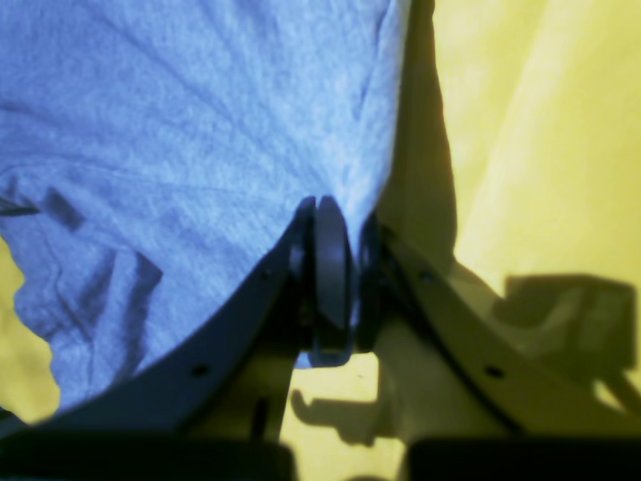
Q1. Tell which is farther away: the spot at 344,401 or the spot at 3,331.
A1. the spot at 3,331

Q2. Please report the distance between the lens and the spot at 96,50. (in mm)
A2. 167 mm

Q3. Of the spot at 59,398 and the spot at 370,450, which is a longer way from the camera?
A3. the spot at 59,398

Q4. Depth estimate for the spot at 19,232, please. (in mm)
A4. 195 mm

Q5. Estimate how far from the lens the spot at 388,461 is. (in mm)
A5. 169 mm

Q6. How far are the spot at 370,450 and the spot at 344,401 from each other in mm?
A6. 26 mm

